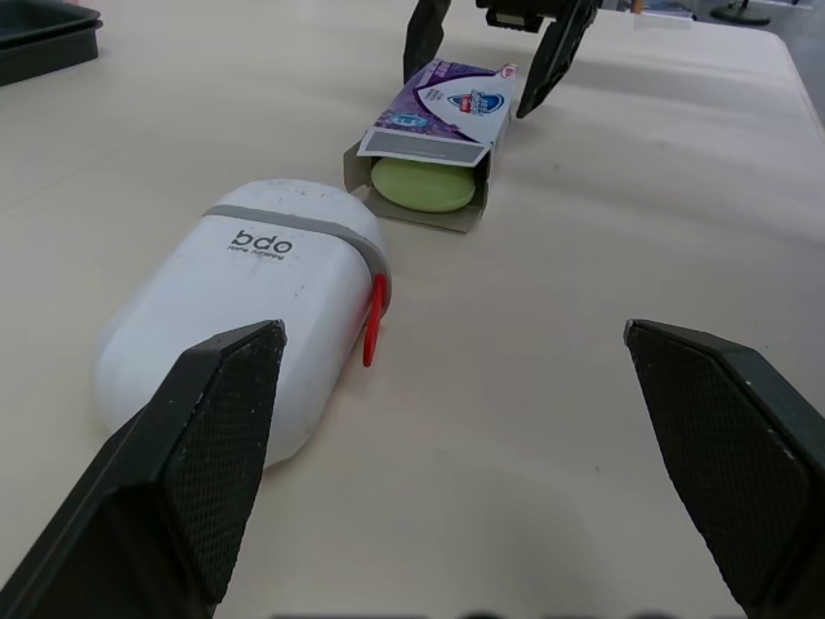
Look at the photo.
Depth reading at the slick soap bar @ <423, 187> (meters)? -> 0.244m
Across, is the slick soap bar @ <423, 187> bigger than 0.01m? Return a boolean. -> true
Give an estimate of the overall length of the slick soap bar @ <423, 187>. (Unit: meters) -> 0.050m
